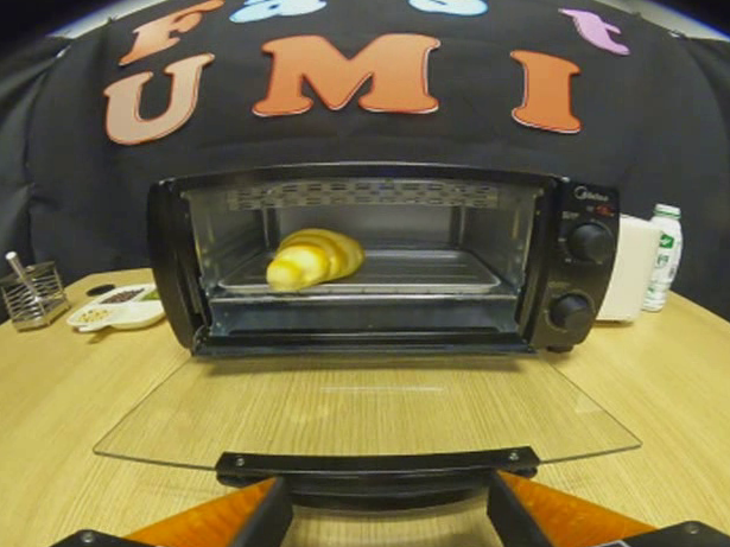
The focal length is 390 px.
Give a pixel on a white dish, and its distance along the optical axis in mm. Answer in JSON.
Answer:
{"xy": [116, 311], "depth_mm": 470}

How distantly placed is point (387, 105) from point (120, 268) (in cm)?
78.7

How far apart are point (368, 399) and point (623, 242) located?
34.5 cm

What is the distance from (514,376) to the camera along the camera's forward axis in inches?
12.26

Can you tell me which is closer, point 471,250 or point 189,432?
point 189,432

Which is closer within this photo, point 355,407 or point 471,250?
point 355,407

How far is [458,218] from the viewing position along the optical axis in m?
0.480

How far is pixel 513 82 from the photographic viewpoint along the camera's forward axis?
70.3 cm

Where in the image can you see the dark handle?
[378,462]

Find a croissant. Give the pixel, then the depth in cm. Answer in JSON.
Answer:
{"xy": [315, 258], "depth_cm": 30.7}

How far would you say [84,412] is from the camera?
0.818ft

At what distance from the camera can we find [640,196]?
29.99 inches

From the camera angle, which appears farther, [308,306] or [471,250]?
[471,250]

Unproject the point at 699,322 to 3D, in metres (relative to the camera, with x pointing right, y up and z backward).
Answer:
(0.537, -0.053, -0.450)

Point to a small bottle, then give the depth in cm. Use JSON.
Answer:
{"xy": [665, 255], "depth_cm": 44.2}

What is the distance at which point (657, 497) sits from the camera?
6.00 inches

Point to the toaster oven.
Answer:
(382, 258)

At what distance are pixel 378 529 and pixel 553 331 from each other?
23.7 centimetres

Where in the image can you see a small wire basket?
(33, 292)

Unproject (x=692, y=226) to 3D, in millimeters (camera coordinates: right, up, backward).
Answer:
(855, 210, -759)

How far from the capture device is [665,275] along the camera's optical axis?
453mm

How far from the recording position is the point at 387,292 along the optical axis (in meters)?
0.336

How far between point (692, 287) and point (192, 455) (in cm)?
120.5
